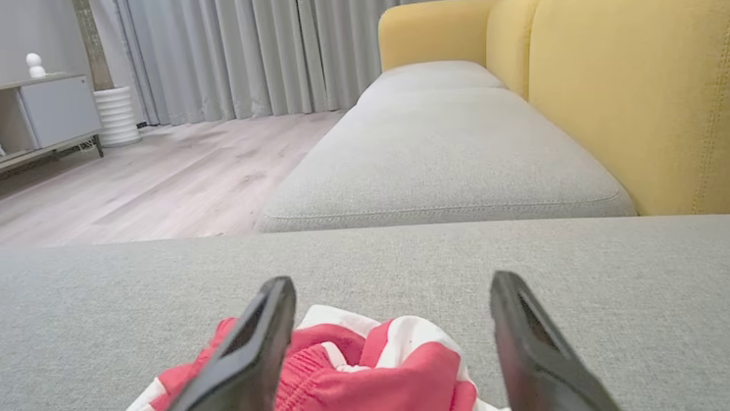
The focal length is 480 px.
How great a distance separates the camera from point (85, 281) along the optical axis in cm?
45.2

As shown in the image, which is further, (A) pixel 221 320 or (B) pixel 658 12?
(B) pixel 658 12

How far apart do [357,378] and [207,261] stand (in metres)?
0.31

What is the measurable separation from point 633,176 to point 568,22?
0.55 meters

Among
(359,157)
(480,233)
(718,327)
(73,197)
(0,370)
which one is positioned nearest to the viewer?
(718,327)

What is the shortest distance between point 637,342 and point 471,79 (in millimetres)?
1734

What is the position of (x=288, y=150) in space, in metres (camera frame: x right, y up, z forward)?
(-0.415, 0.295, 2.707)

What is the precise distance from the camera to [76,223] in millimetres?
1908

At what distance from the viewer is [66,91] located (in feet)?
9.20

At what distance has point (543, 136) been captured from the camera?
2.939 feet

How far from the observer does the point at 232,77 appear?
3.95m

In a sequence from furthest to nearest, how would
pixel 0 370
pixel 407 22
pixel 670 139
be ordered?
pixel 407 22, pixel 670 139, pixel 0 370

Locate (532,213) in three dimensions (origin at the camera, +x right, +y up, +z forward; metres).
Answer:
(0.227, -0.011, 0.648)

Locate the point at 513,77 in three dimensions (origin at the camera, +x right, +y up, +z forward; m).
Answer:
(0.529, 0.449, 1.742)

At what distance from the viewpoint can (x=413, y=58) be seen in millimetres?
2911

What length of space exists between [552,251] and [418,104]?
38.68 inches

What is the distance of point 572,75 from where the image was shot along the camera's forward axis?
1.06 meters

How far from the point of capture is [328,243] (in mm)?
472

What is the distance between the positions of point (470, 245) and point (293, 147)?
2.44 meters

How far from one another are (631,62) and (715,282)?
515 millimetres

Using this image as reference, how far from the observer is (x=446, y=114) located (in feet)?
3.73

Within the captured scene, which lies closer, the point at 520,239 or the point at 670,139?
the point at 520,239

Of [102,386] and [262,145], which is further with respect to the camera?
[262,145]
